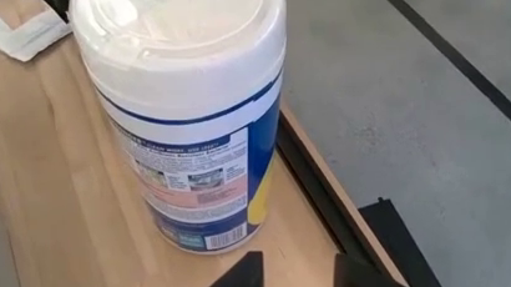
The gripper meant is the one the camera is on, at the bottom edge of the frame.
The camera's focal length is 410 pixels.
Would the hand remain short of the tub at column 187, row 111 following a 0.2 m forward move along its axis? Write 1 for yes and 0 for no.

0

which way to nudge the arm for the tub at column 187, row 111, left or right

Should be left.

